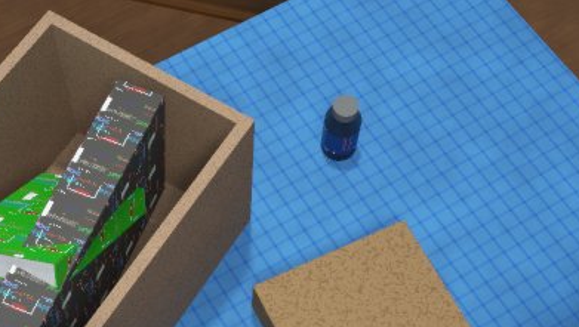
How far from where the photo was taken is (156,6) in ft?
7.51

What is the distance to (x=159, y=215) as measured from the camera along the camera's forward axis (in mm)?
1218

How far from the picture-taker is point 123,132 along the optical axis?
979 millimetres

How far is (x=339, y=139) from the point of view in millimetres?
1229

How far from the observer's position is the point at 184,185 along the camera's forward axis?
48.05 inches

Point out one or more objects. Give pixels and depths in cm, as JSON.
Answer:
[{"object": "bottle", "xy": [341, 129], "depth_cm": 121.5}, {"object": "box", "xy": [79, 218], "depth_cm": 92.6}]

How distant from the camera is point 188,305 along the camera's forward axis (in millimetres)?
1161

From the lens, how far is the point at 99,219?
3.061 feet

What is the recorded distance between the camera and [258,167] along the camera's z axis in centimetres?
126.1
